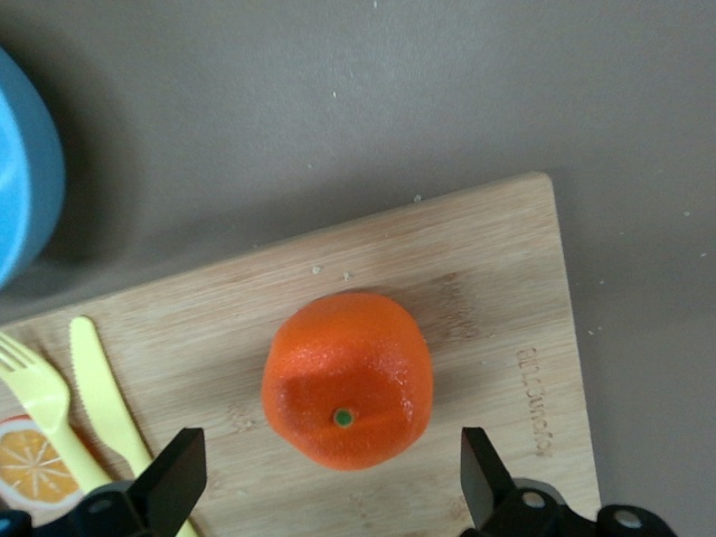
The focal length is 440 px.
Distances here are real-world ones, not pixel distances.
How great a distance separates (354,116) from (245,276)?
0.091 m

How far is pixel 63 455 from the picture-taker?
226 millimetres

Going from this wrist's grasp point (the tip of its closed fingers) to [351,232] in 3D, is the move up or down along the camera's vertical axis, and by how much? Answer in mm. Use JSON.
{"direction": "up", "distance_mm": 82}

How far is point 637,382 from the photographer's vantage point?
23.9cm

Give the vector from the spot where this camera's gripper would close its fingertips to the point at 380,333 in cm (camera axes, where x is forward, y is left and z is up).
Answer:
(0.8, -1.8, 3.8)

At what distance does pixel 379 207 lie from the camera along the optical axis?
0.696 ft

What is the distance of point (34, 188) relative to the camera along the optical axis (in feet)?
0.512

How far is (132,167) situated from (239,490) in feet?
0.596

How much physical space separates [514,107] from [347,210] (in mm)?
91

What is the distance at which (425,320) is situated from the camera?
8.46 inches

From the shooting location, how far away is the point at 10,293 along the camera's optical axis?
0.221 meters

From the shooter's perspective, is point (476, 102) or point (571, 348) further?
point (571, 348)

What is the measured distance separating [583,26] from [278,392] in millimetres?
205

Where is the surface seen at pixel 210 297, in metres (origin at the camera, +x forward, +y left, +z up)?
(0.211, 0.074, -0.012)

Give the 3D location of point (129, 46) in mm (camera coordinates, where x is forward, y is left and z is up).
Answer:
(191, 103, 101)

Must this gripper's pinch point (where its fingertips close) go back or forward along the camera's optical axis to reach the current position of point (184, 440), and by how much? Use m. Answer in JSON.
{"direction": "back", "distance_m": 0.026}

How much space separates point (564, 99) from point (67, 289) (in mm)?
261

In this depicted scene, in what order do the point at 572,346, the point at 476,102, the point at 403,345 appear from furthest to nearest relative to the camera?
the point at 572,346 → the point at 476,102 → the point at 403,345

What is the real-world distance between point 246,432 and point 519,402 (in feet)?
0.480

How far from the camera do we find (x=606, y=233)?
0.216 m

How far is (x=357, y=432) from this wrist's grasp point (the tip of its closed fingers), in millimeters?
10

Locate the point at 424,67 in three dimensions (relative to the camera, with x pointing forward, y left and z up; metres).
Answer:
(0.195, -0.028, 0.093)

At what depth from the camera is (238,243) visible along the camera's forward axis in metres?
0.216

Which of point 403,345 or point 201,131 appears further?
point 201,131

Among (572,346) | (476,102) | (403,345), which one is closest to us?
(403,345)

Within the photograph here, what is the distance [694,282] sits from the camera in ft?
0.733
